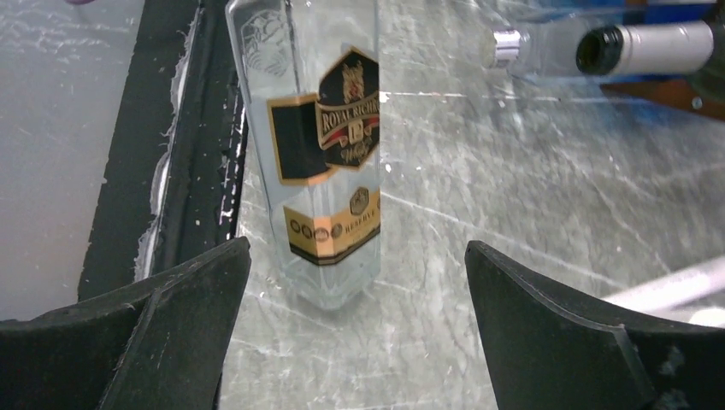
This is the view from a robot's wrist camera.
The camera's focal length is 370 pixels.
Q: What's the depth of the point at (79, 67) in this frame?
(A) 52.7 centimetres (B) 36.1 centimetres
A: (B)
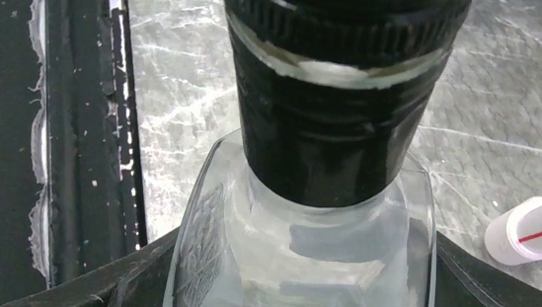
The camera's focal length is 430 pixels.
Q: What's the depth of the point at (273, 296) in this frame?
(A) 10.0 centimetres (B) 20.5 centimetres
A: (A)
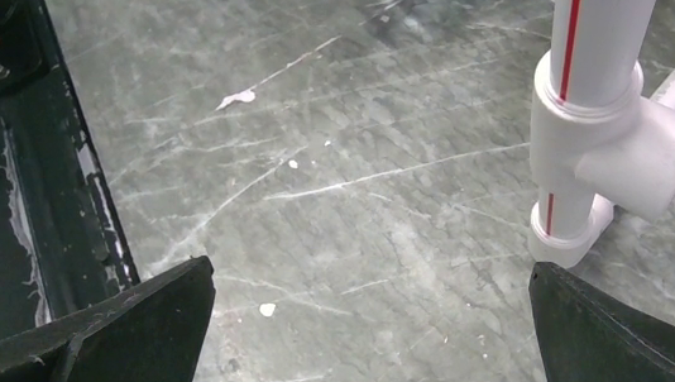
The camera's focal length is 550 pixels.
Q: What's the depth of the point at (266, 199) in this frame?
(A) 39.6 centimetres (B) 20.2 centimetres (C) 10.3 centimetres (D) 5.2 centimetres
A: (A)
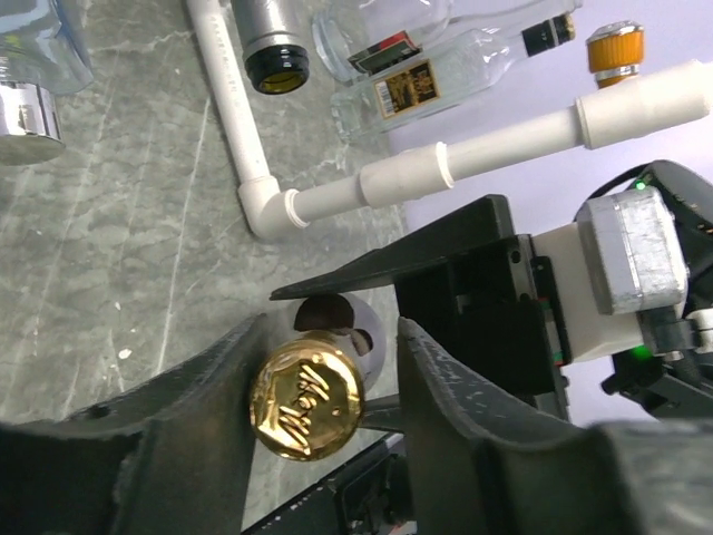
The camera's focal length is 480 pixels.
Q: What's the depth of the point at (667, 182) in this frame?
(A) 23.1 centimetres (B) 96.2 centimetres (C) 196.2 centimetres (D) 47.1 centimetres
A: (A)
